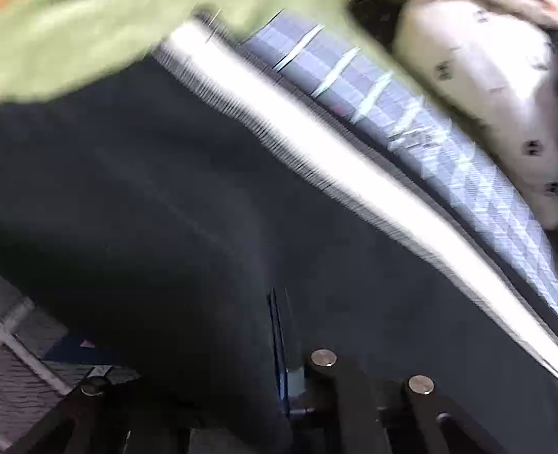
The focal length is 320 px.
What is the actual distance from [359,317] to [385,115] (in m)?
0.21

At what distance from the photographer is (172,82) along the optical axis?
169 mm

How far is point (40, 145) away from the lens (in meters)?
0.12

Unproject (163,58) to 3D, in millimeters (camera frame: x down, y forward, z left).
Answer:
(-108, 172, 72)

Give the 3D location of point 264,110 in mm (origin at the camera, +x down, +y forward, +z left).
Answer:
(-72, 189, 8)

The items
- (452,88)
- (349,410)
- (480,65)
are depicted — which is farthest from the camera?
(452,88)

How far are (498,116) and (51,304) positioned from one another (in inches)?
19.62

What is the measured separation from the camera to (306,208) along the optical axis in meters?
0.18

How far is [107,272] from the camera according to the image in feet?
0.35

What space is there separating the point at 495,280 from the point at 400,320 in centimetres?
14.3

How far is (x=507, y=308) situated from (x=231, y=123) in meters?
0.29

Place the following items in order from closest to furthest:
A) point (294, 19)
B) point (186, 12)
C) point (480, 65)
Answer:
1. point (186, 12)
2. point (294, 19)
3. point (480, 65)

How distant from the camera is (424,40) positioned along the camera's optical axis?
1.176 feet

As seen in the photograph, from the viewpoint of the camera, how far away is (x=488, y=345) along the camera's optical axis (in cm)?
20.2

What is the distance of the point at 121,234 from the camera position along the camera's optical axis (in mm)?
118

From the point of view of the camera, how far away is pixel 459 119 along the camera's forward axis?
0.41 meters

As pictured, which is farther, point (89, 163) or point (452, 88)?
point (452, 88)

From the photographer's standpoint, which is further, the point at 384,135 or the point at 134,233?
the point at 384,135

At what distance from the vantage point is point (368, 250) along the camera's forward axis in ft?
0.61

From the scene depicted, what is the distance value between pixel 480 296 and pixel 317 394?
213mm

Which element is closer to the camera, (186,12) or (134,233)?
(134,233)

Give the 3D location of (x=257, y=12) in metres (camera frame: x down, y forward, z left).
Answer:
(-0.224, 0.278, 0.018)

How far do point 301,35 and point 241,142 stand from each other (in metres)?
0.18
